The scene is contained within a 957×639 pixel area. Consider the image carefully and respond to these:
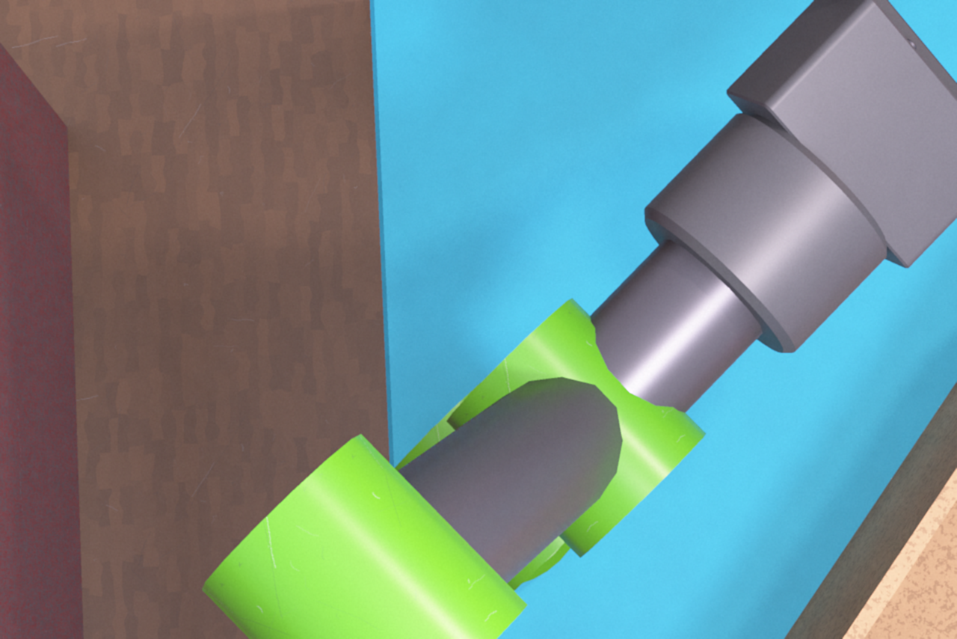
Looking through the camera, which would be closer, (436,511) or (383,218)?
(436,511)

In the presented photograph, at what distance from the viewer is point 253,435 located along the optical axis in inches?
80.12

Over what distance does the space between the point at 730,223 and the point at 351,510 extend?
0.793 ft

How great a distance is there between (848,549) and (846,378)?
80 mm

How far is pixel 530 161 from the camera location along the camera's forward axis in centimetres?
126.5

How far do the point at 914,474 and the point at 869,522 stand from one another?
0.046 m

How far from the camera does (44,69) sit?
2.060 metres

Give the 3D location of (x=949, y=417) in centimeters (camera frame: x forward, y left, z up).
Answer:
(119.8, -20.6, -4.3)

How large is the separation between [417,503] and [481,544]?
4.1 cm

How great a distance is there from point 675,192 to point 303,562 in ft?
0.878

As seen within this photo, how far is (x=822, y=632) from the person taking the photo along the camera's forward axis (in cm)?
114.1

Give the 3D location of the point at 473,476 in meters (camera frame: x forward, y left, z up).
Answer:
(0.822, 0.001, -0.047)

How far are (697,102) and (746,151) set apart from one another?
32.2 centimetres

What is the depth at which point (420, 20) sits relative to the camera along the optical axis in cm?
127.0

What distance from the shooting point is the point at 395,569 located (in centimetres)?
74.6

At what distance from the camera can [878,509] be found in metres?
1.225

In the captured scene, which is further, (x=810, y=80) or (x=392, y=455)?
(x=392, y=455)

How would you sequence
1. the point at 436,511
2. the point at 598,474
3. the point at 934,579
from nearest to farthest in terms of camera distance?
the point at 436,511 < the point at 598,474 < the point at 934,579

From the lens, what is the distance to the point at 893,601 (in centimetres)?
124.4

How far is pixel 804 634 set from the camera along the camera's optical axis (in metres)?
1.190

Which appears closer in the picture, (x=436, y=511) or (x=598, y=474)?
(x=436, y=511)

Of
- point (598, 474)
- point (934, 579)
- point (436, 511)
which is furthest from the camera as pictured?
point (934, 579)

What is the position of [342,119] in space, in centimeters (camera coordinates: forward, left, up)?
(206.0, 10.2, 15.0)
